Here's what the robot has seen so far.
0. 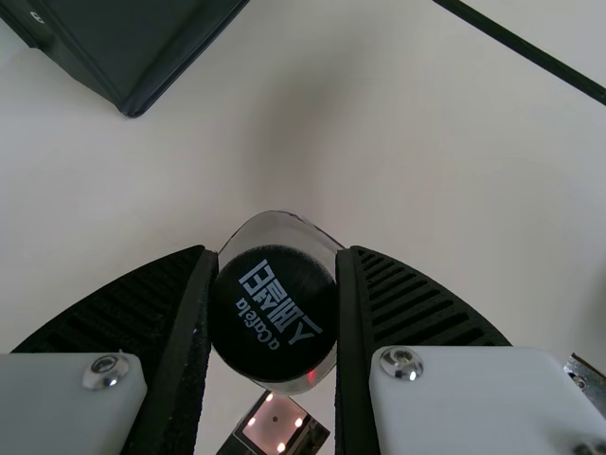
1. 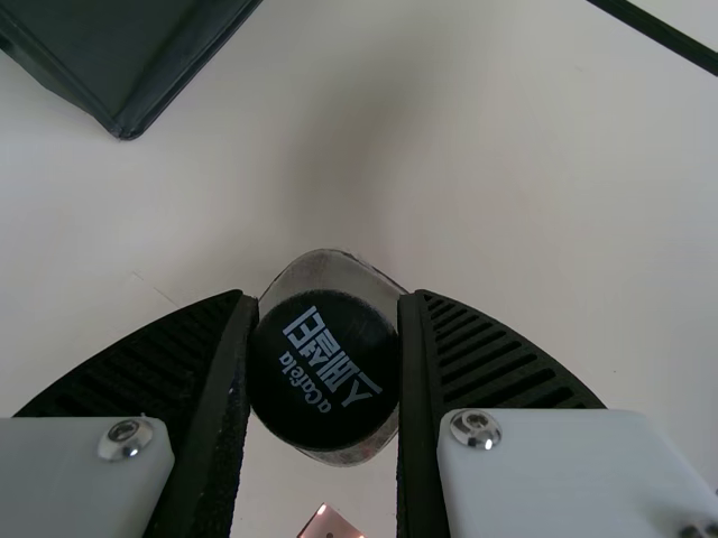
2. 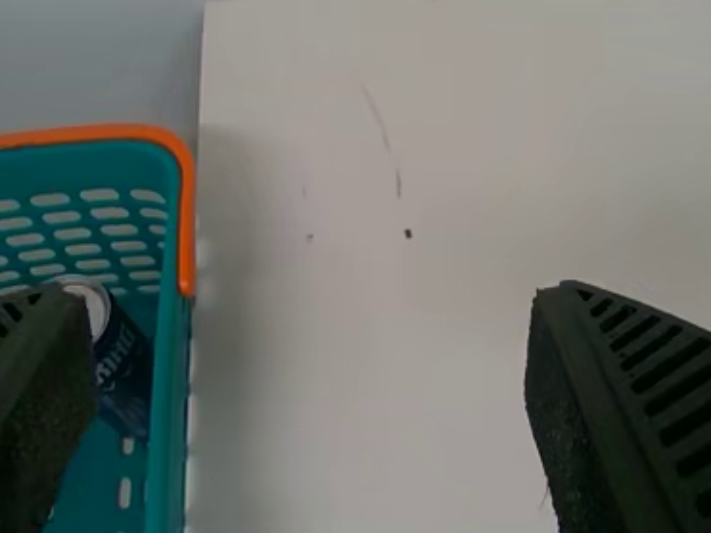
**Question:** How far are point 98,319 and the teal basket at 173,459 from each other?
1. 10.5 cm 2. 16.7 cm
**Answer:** 1.

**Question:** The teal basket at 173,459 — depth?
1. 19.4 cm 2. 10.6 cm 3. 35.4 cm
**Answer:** 3.

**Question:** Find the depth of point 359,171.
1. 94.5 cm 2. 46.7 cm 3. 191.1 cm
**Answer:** 2.

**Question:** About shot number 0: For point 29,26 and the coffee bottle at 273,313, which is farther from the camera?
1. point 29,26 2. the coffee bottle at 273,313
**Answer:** 1.

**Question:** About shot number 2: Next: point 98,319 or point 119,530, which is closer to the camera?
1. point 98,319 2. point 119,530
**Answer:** 1.

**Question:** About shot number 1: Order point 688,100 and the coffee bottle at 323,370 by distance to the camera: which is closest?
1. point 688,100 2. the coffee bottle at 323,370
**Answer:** 2.

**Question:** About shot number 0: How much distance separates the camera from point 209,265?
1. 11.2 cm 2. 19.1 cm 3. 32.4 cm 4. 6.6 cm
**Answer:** 1.

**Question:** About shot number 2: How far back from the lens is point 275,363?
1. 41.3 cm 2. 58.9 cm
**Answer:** 1.

